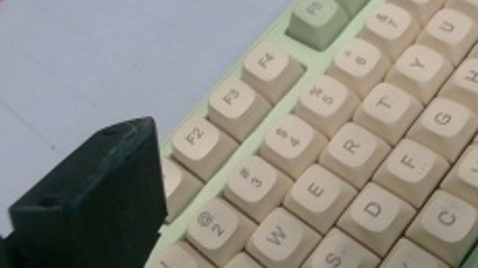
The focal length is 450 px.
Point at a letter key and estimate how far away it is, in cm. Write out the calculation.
Position in the image: (350, 148)
Opposite edges: (341, 174), (369, 132)
Size in the image = sqrt((369 - 341)^2 + (174 - 132)^2) = 50 px
Real size: about 1.6 cm
Depth = focal length * real size / size in the image = 450 * 1.6 / 50 = 14.4 cm
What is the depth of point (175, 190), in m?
0.151
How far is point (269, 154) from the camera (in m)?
0.150
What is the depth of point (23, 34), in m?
0.286
